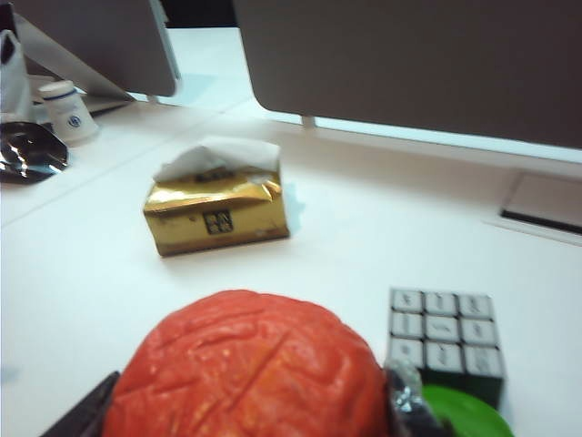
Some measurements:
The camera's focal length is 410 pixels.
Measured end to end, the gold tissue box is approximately 131 mm.
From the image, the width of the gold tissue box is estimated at 76 mm.
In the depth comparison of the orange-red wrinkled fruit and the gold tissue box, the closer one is the orange-red wrinkled fruit.
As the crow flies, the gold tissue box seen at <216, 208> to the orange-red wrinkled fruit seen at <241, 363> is 321 mm.
